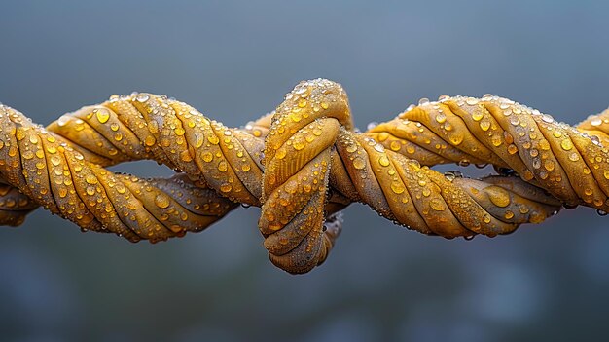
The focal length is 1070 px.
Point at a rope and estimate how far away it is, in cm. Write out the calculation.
Location: (302, 167)
Edge pixels: (0, 167), (608, 167)
Size in the image = 608 - 0 = 608 px
Real size ~ 13.0 cm
Depth = focal length * real size / size in the image = 1070 * 13.0 / 608 = 22.9 cm
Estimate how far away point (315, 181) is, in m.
0.22
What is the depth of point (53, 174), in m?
0.23
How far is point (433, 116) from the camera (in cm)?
23.0
